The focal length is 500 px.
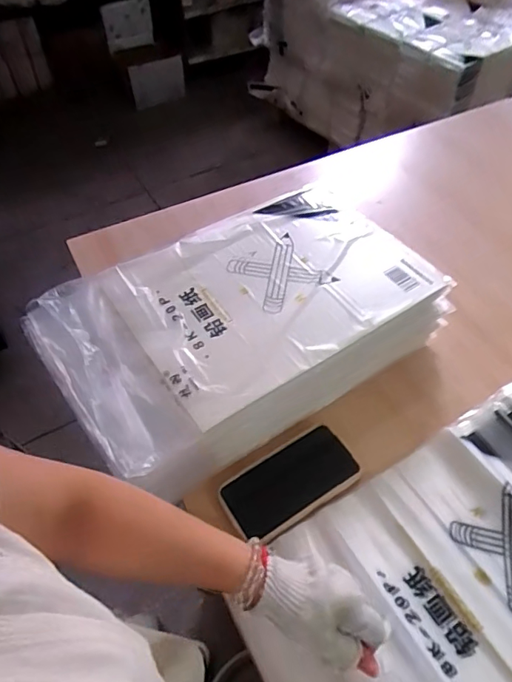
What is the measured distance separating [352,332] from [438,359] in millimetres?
194

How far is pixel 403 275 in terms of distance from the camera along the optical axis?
0.658 meters

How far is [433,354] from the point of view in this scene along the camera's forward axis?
726 mm

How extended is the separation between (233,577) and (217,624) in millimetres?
903

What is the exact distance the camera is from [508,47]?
5.814 feet

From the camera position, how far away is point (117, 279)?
638 millimetres

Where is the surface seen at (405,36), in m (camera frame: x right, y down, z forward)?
(0.564, -1.151, 1.879)

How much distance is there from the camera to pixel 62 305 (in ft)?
1.980

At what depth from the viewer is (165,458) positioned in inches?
20.13

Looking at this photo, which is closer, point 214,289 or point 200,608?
point 214,289

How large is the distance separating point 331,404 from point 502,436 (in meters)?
0.216

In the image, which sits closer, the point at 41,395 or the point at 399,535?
the point at 399,535

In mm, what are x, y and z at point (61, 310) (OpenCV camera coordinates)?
(-236, -37, 603)

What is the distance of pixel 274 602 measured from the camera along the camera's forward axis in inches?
16.70

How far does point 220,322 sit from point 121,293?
0.446 feet

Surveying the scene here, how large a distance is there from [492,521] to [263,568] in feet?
0.967

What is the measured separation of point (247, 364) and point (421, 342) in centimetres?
28.5

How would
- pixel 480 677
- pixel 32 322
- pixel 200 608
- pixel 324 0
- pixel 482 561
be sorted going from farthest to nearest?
pixel 324 0
pixel 200 608
pixel 32 322
pixel 482 561
pixel 480 677

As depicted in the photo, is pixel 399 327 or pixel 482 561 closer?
pixel 482 561

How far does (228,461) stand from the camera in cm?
58.8

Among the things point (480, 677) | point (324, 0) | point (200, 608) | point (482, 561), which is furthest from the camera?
point (324, 0)

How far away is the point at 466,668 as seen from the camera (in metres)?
0.484

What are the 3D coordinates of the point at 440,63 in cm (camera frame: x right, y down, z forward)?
(62.5, -94.0, 168.2)
